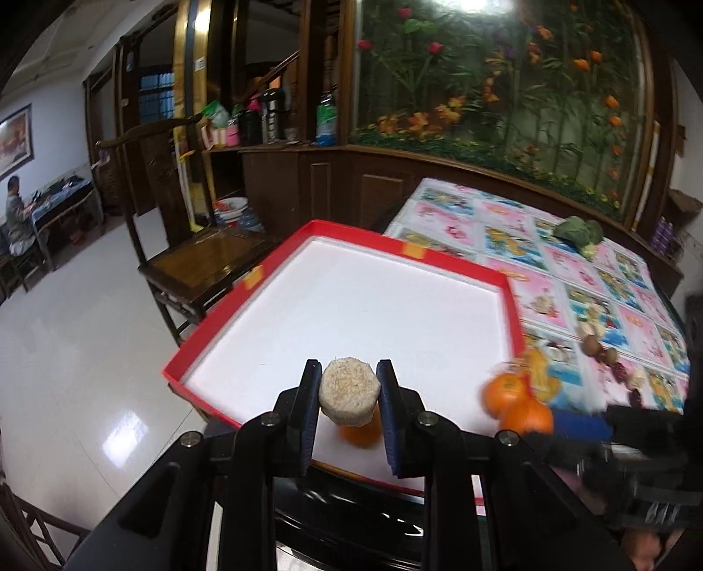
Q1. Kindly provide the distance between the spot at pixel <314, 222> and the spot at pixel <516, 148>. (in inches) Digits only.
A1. 53.8

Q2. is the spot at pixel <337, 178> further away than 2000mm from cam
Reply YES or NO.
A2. NO

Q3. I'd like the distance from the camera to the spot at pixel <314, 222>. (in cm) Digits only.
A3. 33.6

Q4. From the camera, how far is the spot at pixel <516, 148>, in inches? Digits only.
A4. 42.1

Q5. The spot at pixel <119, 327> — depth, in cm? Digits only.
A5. 114.2

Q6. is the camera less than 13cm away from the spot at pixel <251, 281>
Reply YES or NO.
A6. NO

